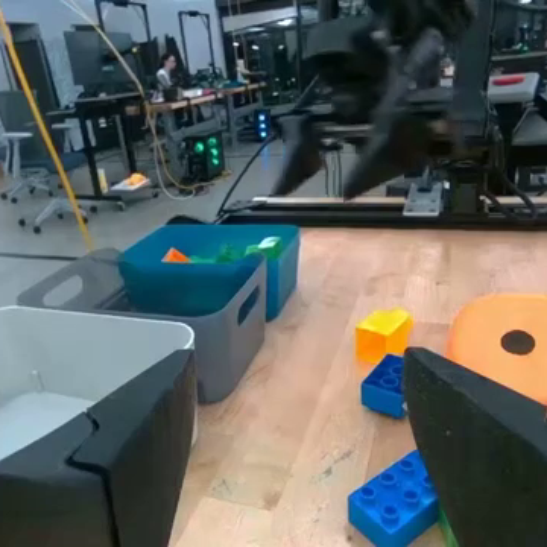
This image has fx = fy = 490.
Question: Where would the orange soft die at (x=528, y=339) be in the camera's coordinate system (x right, y up, z forward)? Give x, y, z in cm.
Answer: (15.4, -3.4, 27.1)

